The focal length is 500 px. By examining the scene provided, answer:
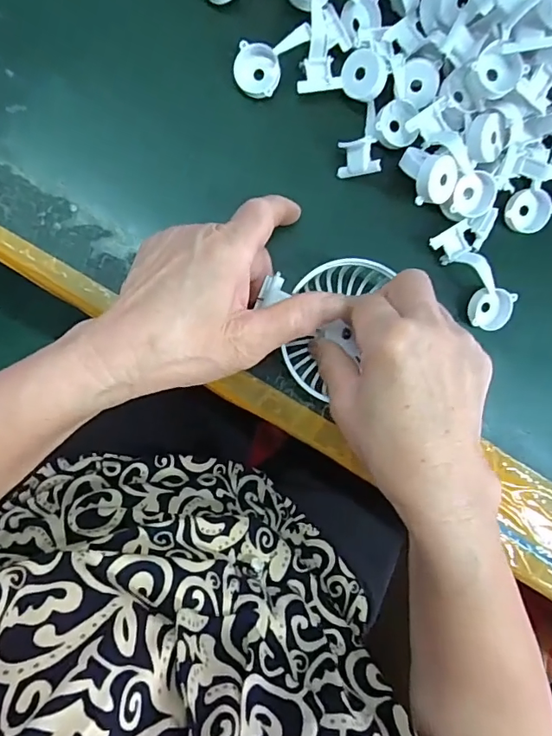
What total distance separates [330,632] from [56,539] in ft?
0.651

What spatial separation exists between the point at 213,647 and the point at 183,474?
0.165 meters

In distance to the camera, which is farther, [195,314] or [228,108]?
[228,108]

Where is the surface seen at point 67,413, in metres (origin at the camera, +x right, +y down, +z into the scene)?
(-0.104, 0.023, 0.247)

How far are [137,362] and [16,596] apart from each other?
11.7 cm

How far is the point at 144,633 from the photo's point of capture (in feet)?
0.770

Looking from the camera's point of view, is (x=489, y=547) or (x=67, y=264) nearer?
(x=489, y=547)

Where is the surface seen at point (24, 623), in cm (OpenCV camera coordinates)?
(-11.1, 11.3, 21.9)

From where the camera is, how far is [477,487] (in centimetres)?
24.5

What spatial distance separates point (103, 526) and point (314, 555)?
19.0 centimetres

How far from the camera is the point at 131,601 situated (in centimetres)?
24.8

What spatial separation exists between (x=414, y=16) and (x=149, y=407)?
368 mm

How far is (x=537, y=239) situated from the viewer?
0.341 metres

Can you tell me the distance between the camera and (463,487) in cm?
24.3

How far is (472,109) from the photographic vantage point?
31.6 cm

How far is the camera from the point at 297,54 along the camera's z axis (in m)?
0.313

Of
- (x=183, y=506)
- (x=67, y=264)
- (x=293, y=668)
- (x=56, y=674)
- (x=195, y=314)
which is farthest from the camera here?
(x=183, y=506)

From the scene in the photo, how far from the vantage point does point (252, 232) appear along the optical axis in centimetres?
26.2

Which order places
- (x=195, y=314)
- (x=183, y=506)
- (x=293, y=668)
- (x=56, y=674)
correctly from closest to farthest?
(x=56, y=674), (x=195, y=314), (x=293, y=668), (x=183, y=506)

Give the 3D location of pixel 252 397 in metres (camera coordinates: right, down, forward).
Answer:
(-0.016, 0.020, 0.330)

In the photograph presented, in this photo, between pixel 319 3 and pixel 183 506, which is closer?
pixel 319 3

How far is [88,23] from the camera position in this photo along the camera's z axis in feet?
1.018

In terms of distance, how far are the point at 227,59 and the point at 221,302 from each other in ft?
0.584
